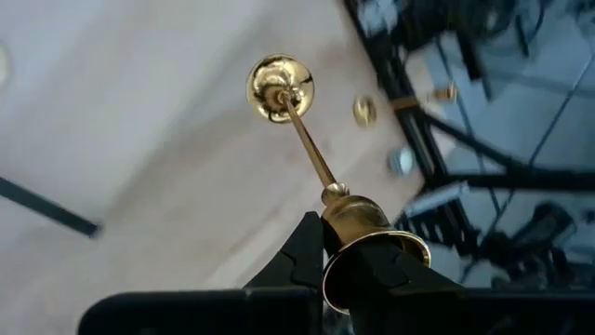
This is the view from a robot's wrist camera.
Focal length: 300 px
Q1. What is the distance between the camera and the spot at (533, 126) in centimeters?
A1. roughly 277.9 cm

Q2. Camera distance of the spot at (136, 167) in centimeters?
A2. roughly 27.8 cm

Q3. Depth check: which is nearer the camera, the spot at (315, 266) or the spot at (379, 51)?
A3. the spot at (315, 266)

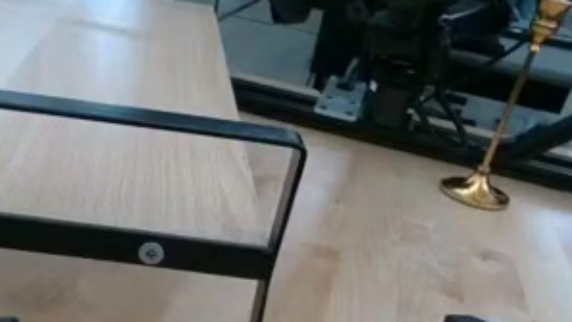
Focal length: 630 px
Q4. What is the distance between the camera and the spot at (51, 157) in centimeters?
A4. roughly 20.5 cm

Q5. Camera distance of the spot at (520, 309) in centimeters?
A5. roughly 48.3 cm

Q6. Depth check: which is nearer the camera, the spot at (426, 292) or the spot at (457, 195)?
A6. the spot at (426, 292)

